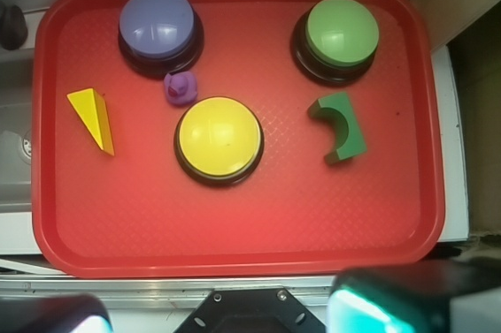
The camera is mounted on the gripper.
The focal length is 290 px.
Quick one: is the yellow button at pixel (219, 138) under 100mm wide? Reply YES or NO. YES
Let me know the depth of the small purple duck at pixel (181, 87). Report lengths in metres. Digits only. 0.269
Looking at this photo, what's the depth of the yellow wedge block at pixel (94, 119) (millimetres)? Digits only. 261
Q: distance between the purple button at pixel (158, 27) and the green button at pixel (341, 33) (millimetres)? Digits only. 171
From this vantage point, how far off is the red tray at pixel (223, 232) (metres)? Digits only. 0.288
